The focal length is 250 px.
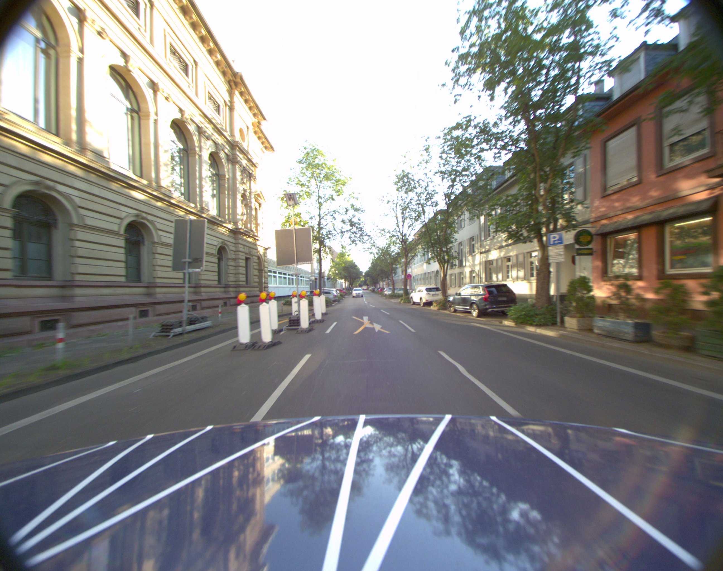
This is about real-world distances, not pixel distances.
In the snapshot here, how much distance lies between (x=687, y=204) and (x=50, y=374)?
17339mm

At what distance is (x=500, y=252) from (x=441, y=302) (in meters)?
5.81

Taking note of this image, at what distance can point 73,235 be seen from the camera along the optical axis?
802cm

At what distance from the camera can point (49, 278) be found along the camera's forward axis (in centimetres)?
780

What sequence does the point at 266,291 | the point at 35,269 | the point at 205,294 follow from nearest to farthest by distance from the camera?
the point at 35,269 < the point at 205,294 < the point at 266,291

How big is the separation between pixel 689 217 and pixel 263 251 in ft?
85.9

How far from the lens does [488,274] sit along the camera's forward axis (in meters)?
21.0

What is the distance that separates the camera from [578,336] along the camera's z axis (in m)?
7.72

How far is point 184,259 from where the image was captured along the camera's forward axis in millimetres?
9404

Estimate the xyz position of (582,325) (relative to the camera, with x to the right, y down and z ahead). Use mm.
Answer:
(6715, 1133, 7756)

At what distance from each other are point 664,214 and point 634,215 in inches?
43.8

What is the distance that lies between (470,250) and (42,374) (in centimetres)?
2588

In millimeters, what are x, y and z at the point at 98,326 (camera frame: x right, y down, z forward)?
(-8917, 1282, 8556)

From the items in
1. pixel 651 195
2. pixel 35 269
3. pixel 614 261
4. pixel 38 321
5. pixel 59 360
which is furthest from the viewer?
pixel 614 261

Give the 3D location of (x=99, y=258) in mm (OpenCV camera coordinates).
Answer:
(-9095, -1051, 8777)

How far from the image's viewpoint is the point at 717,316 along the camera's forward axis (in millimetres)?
4544

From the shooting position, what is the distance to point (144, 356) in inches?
262

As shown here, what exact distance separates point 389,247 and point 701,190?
1186 inches

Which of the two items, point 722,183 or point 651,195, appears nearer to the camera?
point 722,183

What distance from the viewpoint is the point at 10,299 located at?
6.51m

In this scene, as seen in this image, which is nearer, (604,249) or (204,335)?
(204,335)

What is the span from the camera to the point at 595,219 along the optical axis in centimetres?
1102

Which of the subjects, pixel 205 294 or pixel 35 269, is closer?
pixel 35 269
